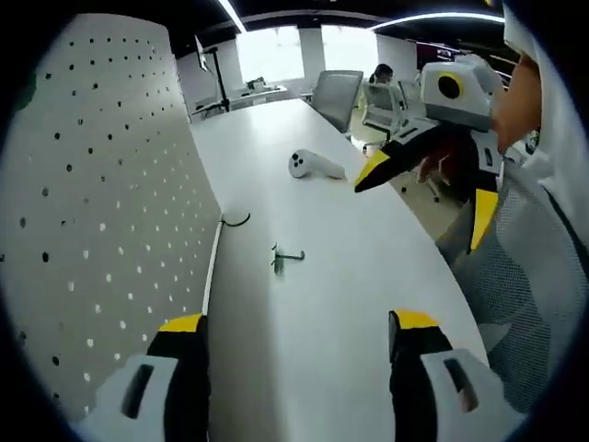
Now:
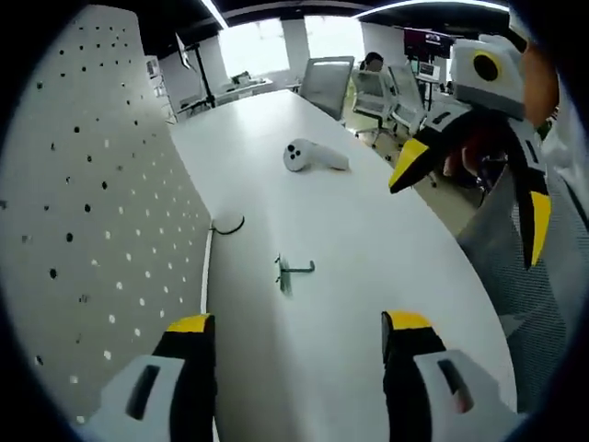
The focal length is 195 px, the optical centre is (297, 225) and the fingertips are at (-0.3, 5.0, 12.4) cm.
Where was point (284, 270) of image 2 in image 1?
[279, 256]
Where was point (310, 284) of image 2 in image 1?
[300, 271]
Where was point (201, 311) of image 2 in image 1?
[202, 302]
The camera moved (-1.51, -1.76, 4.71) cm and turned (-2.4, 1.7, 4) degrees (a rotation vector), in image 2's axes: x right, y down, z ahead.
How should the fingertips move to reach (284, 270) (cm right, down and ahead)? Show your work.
Match in image 1: (279, 256)
Lens distortion: small
Corrected for the turn = (279, 256) rotated by (2.4, -1.7, -4) degrees = (275, 249)
Disparity in y = 249 − 270 = -21 px
Pixels from centre = 249 − 225 = 24 px
Depth = (focal length × move down − pixels from centre × move ahead) / disparity = (195 × (-1.76) − 24 × 4.71) / (-21) = (-343.2 − 113.04) / (-21) = -456.24 / (-21) = 21.7 cm
Right of the camera ≈ -1.5 cm
Down from the camera ≈ 5.2 cm
From the fingertips = (right, down, depth) − fingertips = (-1.5, 5.2, 21.7) − (-0.3, 5.0, 12.4) = (-1.2, 0.2, 9.3) cm
Is that point where the fingertips would close? no
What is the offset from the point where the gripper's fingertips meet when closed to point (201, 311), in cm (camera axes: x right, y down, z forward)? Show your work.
Match in image 1: (202, 302)
Lens distortion: too large to triangulate
Depth ≈ 19.5 cm
Right of the camera ≈ -11.4 cm
Down from the camera ≈ 10.3 cm
From the fingertips = (right, down, depth) − fingertips = (-11.4, 10.3, 19.5) − (-0.3, 5.0, 12.4) = (-11.1, 5.3, 7.1) cm
Is that point where the fingertips would close? no
